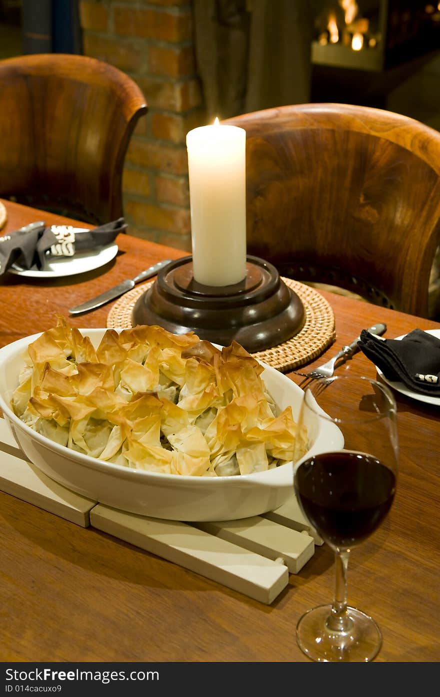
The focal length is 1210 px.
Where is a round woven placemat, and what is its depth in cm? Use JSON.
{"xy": [276, 355], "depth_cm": 141.4}
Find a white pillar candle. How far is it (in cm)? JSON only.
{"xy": [217, 204], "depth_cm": 140.7}
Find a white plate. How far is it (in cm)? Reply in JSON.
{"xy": [70, 264], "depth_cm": 169.2}
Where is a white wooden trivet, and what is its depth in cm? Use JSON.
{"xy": [196, 551], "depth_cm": 110.7}
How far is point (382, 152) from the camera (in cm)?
180.0
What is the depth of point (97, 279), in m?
1.66
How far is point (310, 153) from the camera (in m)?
1.88
